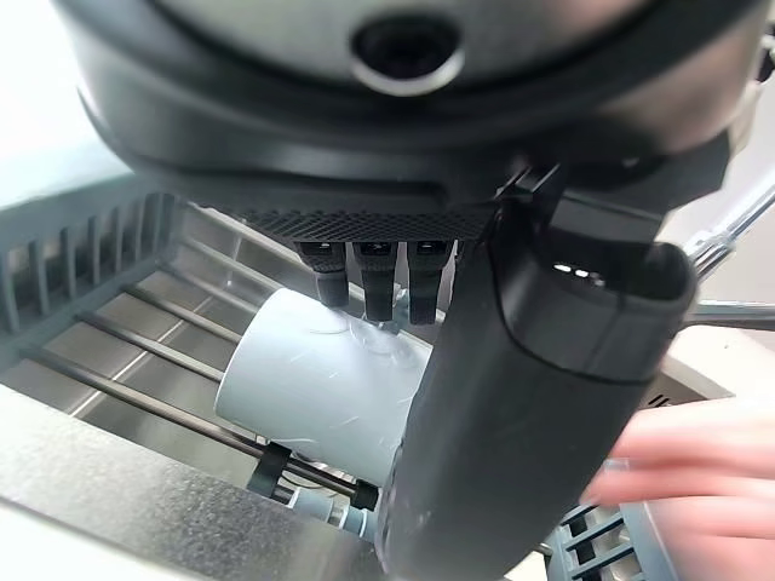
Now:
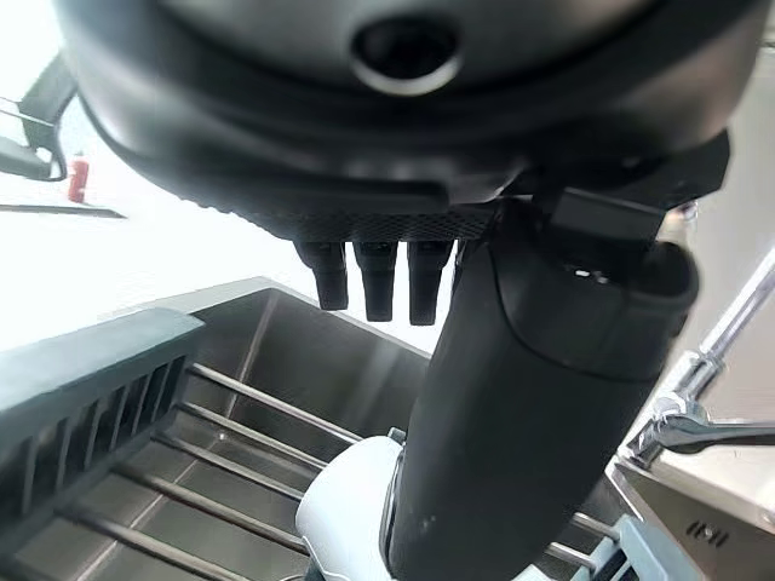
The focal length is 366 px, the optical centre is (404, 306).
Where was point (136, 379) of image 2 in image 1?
[129, 205]
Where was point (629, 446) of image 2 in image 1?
hidden
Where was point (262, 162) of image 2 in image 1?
on the gripper
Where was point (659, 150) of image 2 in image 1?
on the gripper
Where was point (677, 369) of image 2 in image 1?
hidden
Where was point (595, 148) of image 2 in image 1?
on the gripper
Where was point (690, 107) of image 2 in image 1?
on the gripper
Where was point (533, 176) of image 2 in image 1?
on the gripper
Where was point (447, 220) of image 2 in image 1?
on the gripper
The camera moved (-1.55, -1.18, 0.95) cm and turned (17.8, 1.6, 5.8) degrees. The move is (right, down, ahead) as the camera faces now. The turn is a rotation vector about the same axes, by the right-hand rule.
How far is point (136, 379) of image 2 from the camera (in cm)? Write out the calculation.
In image 1: (129, 205)
Lens distortion: small
Corrected for the turn = (129, 205) rotated by (-17.8, -1.6, -5.8) degrees = (117, 349)
Shift in y = 349 - 379 = -30 px
Pixels from centre = 349 - 306 = 43 px
Depth = (focal length · move down - pixels from centre · move ahead) / shift = (366 · (-1.18) - 43 · 0.95) / (-30) = (-431.88 - 40.85) / (-30) = -472.73 / (-30) = 15.8 cm
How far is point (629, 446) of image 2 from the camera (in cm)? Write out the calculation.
In image 1: hidden, so can't triangulate
Estimated depth ≈ 37.5 cm
